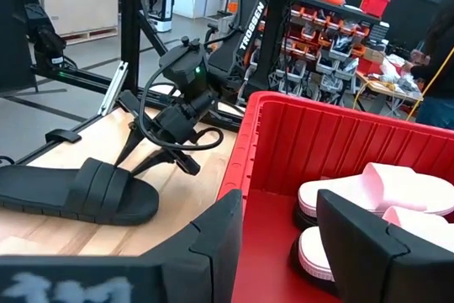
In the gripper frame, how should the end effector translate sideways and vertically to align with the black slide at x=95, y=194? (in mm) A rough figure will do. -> left by 235 millimetres, then down by 134 millimetres
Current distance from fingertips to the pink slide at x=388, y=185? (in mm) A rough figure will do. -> ~393 millimetres
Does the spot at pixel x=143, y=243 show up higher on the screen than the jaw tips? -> no
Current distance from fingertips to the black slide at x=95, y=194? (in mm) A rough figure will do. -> ~364 millimetres
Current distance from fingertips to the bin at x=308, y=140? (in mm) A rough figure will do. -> ~413 millimetres
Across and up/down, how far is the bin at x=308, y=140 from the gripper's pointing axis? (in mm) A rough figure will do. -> right by 92 millimetres, then down by 101 millimetres
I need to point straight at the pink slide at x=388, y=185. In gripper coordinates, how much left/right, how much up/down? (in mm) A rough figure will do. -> right by 210 millimetres, then down by 148 millimetres
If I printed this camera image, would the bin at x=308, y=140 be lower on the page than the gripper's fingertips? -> no
